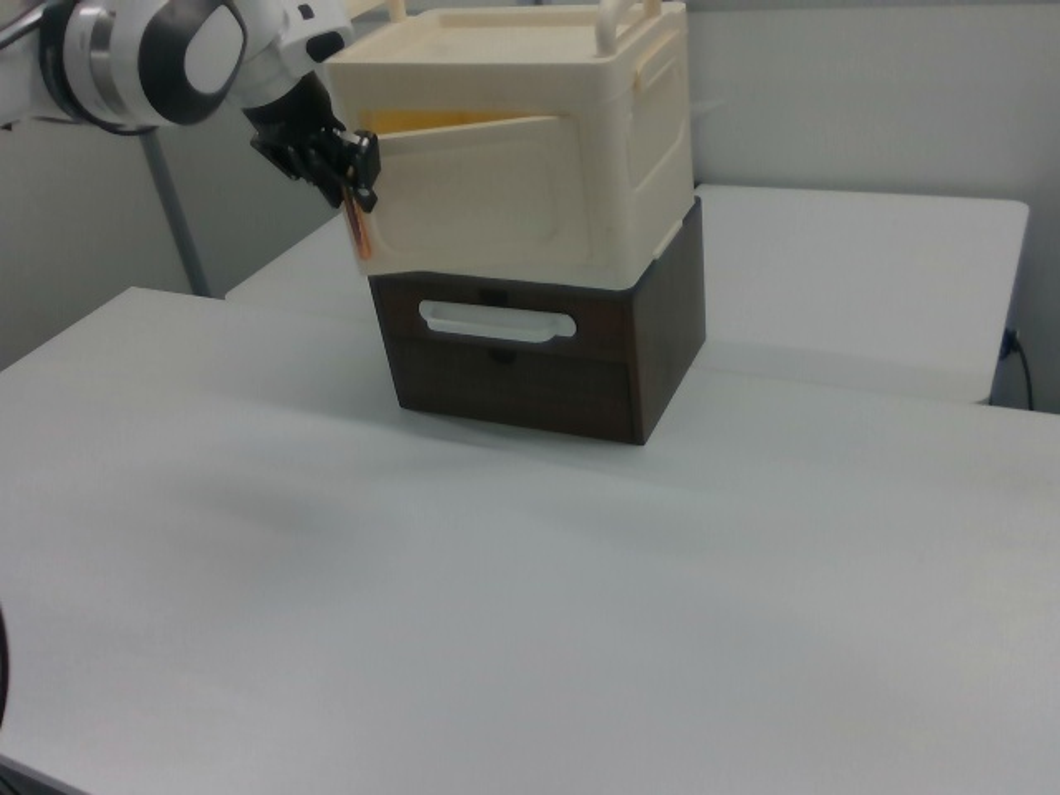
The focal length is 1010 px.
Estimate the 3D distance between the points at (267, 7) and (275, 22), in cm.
1.3
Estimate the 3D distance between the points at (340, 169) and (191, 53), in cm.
24.4
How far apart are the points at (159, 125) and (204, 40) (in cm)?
7.6
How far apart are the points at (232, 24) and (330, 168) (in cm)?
21.0
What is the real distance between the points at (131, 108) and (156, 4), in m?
0.078
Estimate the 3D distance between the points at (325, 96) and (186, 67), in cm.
19.7
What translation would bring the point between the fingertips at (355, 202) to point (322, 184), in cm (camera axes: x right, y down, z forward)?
-3.0, -1.4, -2.4
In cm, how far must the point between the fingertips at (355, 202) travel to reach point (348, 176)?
6.6
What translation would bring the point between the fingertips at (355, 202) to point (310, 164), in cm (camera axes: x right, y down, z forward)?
-3.5, -2.8, -5.2
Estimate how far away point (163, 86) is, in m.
0.741
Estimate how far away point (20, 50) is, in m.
0.759
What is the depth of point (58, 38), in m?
0.757
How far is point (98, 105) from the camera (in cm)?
76.9
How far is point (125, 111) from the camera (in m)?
0.766
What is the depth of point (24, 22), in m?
0.772
